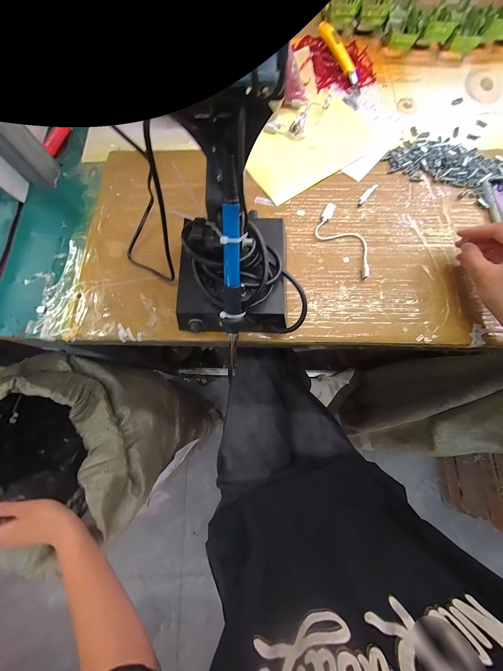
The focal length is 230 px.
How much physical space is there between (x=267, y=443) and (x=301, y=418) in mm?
95

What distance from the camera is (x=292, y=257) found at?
1.057 feet

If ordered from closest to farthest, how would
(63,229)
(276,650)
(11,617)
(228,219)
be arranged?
(228,219), (276,650), (63,229), (11,617)

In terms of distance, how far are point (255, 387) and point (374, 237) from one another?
13.14 inches

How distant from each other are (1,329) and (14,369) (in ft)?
0.873

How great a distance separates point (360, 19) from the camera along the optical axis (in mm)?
397

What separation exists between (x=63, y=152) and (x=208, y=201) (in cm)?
39.2

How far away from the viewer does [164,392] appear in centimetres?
60.0

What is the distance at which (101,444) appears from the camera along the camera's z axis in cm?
44.0

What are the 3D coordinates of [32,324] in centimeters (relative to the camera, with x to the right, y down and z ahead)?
(-29.5, -1.5, 30.9)

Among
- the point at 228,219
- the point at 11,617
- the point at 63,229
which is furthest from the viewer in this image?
the point at 11,617

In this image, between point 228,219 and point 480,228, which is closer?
point 228,219

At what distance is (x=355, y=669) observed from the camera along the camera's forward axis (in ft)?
0.623

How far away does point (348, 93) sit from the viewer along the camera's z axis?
0.396 metres

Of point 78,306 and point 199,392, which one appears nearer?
point 78,306

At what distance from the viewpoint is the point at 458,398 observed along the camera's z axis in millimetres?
437

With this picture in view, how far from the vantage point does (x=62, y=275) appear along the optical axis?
32.9 cm

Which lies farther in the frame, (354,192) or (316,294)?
(354,192)

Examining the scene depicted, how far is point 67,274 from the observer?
328mm

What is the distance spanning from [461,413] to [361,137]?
54.1cm

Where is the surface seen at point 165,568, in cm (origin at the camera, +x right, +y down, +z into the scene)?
(-33.4, 90.9, 89.5)

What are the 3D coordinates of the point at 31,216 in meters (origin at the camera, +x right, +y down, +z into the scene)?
(-0.333, -0.179, 0.347)

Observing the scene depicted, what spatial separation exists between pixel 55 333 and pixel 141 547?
1069 mm
